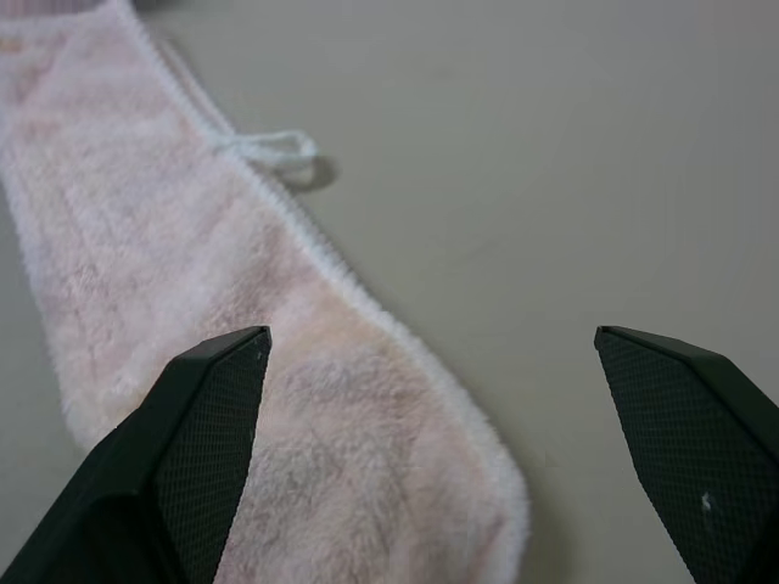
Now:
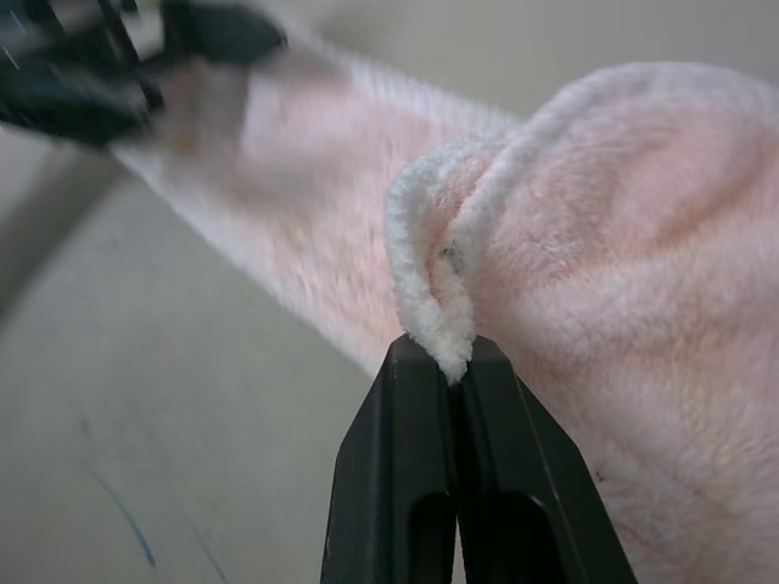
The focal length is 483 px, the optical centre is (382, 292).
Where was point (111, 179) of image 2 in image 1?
out of view
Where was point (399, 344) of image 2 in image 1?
on the gripper
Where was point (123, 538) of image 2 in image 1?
out of view
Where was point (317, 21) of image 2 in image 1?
[201, 70]
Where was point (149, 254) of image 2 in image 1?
out of view
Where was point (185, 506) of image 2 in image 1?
out of view
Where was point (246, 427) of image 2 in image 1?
out of view
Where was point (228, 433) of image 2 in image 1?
out of view
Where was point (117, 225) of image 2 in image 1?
out of view
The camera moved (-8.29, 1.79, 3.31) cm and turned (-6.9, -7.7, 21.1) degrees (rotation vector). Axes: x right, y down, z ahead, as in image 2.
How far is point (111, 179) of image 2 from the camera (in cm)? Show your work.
Match in image 1: out of view, so can't triangulate
Estimated depth ≈ 25.5 cm
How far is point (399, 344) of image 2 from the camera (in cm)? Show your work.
Match in image 1: it moves with the camera, so can't triangulate
Estimated depth ≈ 7.9 cm
